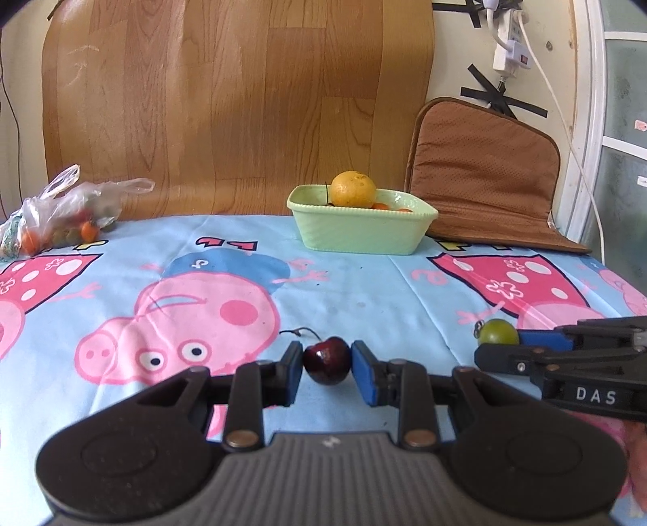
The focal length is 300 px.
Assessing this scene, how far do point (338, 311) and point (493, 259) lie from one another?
0.809ft

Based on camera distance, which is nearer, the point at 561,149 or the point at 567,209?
the point at 561,149

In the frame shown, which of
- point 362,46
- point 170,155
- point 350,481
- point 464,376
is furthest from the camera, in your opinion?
point 170,155

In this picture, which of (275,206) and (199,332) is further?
(275,206)

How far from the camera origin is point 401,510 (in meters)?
0.04

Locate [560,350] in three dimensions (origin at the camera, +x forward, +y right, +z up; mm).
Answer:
(155, 154, -48)

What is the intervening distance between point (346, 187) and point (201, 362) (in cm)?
30.7

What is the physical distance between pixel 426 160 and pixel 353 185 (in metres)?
0.18

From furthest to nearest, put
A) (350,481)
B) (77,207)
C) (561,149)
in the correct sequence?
(561,149)
(77,207)
(350,481)

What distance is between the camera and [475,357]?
17.8 centimetres

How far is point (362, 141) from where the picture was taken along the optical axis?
0.48 m

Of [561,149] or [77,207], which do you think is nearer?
[77,207]

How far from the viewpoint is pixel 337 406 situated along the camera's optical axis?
0.16 m

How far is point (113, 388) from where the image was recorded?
0.14 m

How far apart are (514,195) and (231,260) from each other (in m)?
0.56

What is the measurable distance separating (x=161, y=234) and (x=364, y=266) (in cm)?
27.9

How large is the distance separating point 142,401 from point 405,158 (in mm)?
536

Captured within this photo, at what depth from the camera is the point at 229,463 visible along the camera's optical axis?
0.05m

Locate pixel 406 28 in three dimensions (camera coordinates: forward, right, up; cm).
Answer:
(35.7, 12.4, 40.9)

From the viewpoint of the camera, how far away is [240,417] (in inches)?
2.63

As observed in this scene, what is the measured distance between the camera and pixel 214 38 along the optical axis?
346 millimetres

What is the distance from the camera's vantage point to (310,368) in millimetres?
142

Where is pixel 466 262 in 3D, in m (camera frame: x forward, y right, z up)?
(0.342, 0.165, 0.019)
